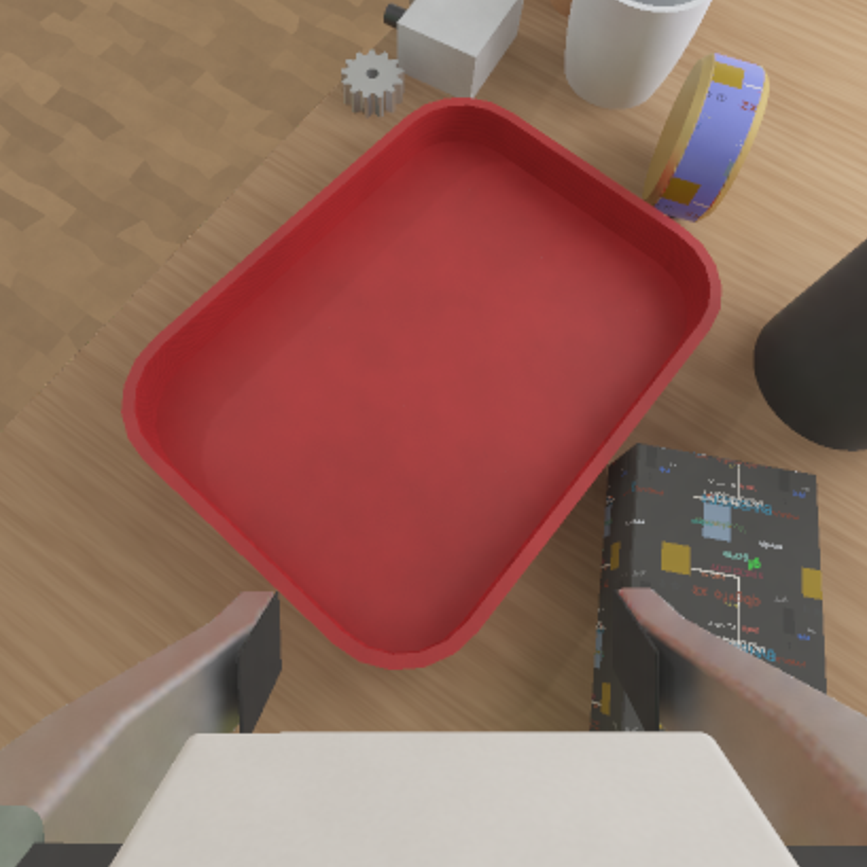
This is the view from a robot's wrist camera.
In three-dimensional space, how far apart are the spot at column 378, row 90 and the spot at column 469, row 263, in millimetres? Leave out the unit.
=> 129
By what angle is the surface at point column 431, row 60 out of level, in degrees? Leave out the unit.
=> 90
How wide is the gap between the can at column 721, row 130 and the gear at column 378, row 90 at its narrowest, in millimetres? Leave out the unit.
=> 163
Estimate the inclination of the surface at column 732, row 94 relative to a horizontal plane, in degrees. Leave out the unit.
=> 11
